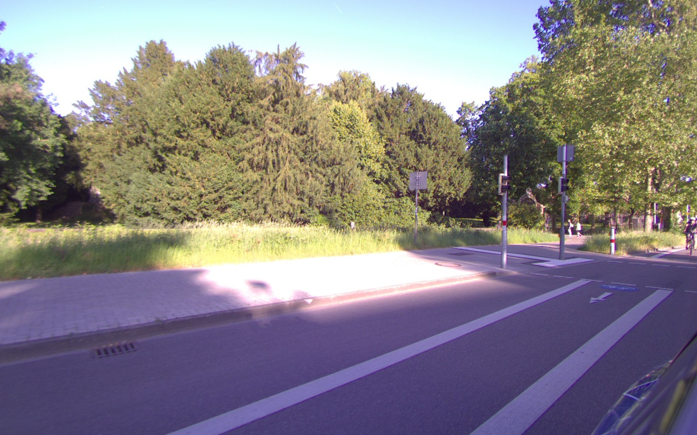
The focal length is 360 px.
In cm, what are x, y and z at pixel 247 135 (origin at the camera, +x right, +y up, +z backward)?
(-844, 664, -3036)

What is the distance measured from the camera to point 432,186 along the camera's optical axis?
35154 millimetres

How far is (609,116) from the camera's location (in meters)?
26.0

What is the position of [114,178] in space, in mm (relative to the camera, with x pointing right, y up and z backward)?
(-20636, 3316, -31745)

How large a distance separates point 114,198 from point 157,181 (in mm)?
6286

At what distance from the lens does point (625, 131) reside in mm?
24255

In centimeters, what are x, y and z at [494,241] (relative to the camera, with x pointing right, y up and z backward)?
(814, -128, -2048)

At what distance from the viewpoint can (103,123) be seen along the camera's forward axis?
1393 inches

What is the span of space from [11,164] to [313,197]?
23188 mm

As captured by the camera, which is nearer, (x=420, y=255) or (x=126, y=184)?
(x=420, y=255)

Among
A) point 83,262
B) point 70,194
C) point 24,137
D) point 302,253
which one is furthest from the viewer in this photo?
point 70,194

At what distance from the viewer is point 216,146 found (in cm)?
2905

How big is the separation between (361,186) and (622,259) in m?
20.4

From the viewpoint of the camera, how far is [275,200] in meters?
30.6

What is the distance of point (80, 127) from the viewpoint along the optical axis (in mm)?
34947

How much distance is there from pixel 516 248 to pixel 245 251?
12670 mm

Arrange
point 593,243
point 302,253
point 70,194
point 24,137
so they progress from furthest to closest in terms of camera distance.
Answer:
point 70,194
point 24,137
point 593,243
point 302,253

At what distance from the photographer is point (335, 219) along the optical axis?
98.8ft

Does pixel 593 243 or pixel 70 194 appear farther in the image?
pixel 70 194

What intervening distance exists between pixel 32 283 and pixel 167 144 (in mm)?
23147

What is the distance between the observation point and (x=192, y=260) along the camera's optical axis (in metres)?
9.81

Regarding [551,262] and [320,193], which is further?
[320,193]

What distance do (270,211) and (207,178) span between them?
232 inches
